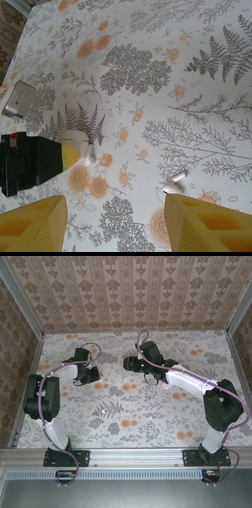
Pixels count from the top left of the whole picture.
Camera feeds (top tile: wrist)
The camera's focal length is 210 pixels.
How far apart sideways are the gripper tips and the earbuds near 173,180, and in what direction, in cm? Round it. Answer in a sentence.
The side-to-side move that centers the gripper on the earbuds near 173,180 is 7 cm right.

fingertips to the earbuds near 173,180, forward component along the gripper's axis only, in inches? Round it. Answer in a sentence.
The gripper's remaining advance to be level with the earbuds near 173,180 is 4 in.

